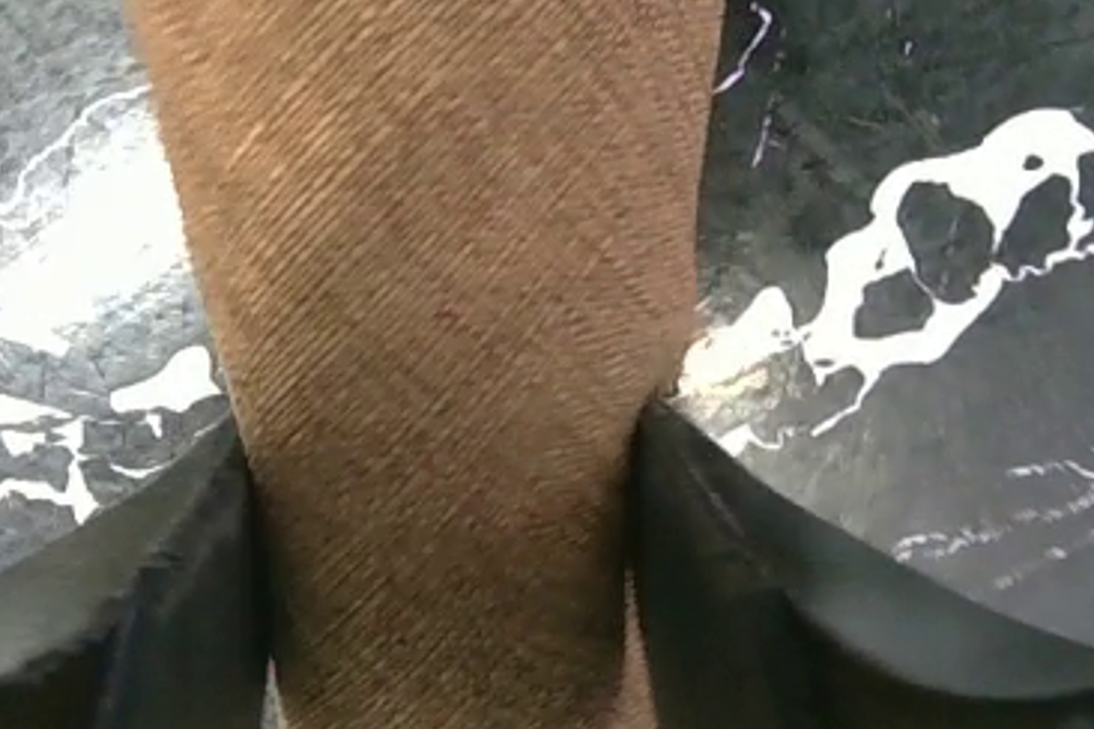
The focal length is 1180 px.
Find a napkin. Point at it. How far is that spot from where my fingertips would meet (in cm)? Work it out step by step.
Where the fingertips would meet: pixel (455, 419), depth ≈ 14.9 cm
Napkin: pixel (443, 106), depth ≈ 10.9 cm
Forward = object depth − fingertip depth = 10.9 − 14.9 = -4.0 cm
Right of the fingertips ≈ -0.1 cm
Down from the fingertips ≈ -3.4 cm
Distance = √(forward² + right² + down²) = √((-4.0)² + (-0.1)² + (-3.4)²) = 5.3 cm
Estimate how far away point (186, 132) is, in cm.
11.4
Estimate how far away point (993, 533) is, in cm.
16.1
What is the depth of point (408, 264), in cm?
11.2
